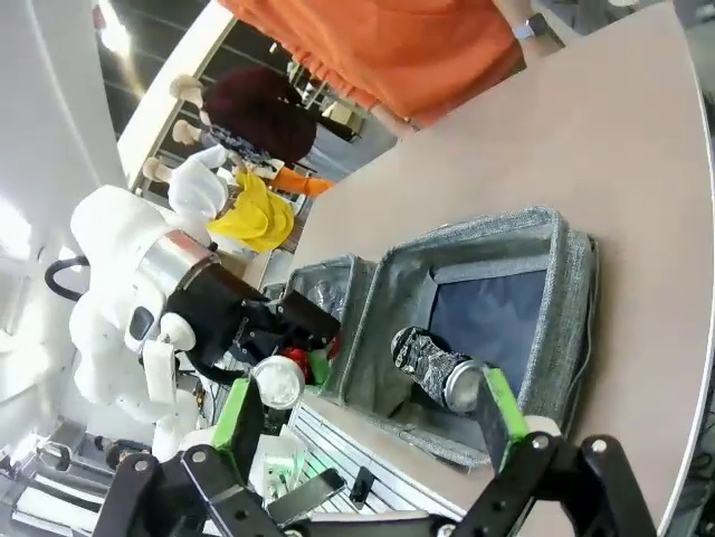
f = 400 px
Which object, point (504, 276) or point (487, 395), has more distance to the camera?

point (504, 276)

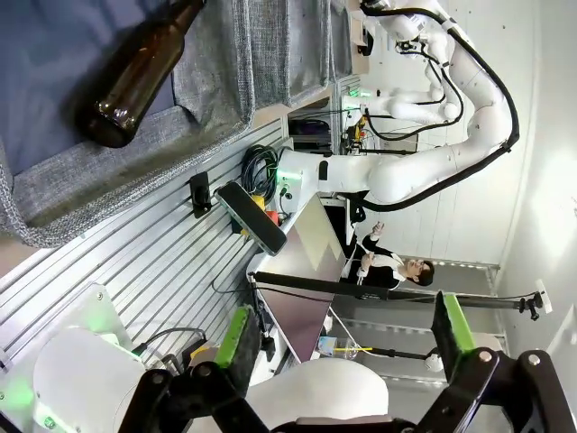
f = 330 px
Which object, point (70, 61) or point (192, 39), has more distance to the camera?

point (192, 39)

